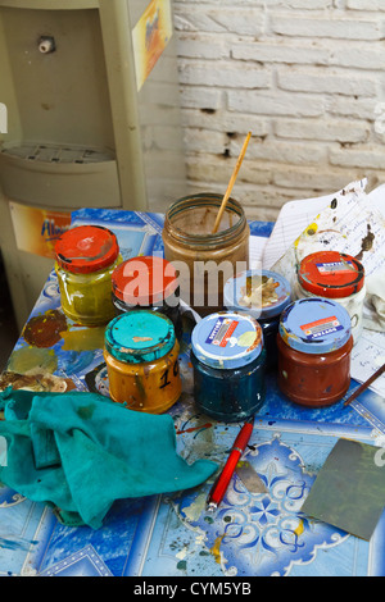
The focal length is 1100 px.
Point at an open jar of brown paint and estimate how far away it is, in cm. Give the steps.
Pixel: (205, 247)
Endpoints: (205, 194), (205, 314)
Apparent size = 314 − 194 = 120 px
Actual size ≈ 13.4 cm
Depth = focal length × actual size / apparent size = 1100 × 13.4 / 120 = 122.8 cm
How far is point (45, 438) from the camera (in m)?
1.087
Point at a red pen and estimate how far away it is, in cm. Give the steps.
Pixel: (230, 466)
Endpoints: (209, 510), (253, 416)
Apparent size = √((253 − 209)² + (510 − 416)²) = 104 px
Actual size ≈ 10.2 cm
Depth = focal length × actual size / apparent size = 1100 × 10.2 / 104 = 107.9 cm
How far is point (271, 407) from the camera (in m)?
1.165
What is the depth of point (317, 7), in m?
1.651
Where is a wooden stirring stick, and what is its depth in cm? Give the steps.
Pixel: (231, 182)
Endpoints: (213, 233), (250, 132)
Apparent size = √((250 − 213)² + (233 − 132)²) = 108 px
Actual size ≈ 12.0 cm
Depth = focal length × actual size / apparent size = 1100 × 12.0 / 108 = 122.2 cm
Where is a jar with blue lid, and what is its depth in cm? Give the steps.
Pixel: (315, 351)
Endpoints: (313, 406), (316, 297)
Apparent size = √((316 − 313)² + (406 − 297)²) = 109 px
Actual size ≈ 11.3 cm
Depth = focal length × actual size / apparent size = 1100 × 11.3 / 109 = 114.0 cm
